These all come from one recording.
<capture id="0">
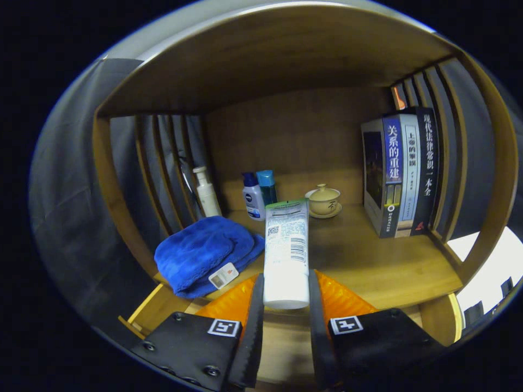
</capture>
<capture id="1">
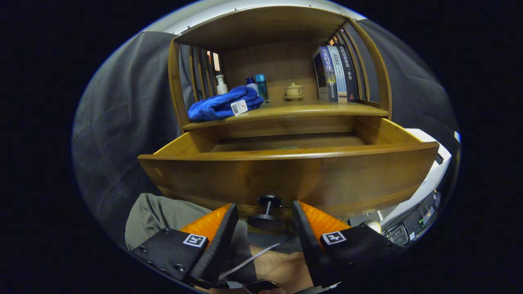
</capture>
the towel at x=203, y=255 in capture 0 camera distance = 246 mm
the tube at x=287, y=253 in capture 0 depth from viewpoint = 133 mm
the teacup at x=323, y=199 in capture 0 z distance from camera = 375 mm
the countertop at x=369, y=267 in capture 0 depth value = 216 mm
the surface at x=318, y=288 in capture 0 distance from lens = 100 mm
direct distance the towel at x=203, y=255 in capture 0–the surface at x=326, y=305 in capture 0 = 211 mm
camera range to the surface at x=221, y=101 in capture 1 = 274 mm
